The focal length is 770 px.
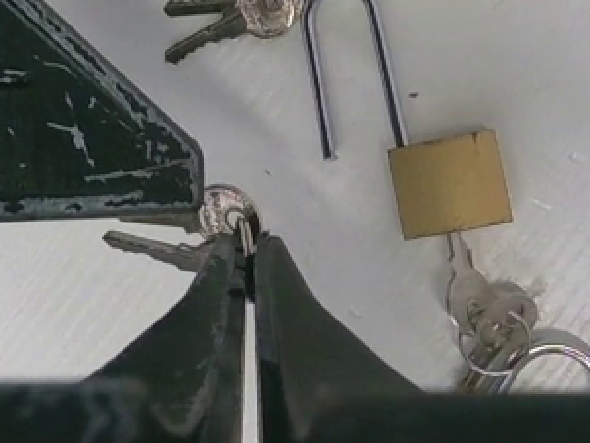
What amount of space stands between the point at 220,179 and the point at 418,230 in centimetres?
6.2

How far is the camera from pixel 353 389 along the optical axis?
79 mm

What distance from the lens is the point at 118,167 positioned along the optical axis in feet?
0.426

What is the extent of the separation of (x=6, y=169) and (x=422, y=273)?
133 millimetres

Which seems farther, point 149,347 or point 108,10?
point 108,10

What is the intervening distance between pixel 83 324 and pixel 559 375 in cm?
14.2

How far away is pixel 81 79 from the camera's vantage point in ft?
0.415

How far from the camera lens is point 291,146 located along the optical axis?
22.8 cm

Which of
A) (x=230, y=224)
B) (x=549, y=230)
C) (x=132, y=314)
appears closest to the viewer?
(x=230, y=224)

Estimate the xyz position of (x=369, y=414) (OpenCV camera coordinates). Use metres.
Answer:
(0.003, 0.008, 0.034)

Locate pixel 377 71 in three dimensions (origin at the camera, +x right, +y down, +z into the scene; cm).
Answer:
(2.4, -4.4, 22.4)

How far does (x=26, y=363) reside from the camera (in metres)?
0.244

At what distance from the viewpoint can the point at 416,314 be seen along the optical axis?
0.224 metres

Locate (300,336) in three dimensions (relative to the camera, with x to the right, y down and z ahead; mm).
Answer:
(1, 14, 96)

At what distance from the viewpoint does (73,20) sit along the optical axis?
0.780 ft

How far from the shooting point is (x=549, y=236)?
218 mm

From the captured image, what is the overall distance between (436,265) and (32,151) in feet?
0.433

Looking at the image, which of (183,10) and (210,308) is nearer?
(210,308)

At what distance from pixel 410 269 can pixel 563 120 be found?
0.060 meters

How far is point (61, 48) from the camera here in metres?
0.125

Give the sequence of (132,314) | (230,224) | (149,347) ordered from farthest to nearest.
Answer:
(132,314)
(230,224)
(149,347)

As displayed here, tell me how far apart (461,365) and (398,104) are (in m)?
0.077
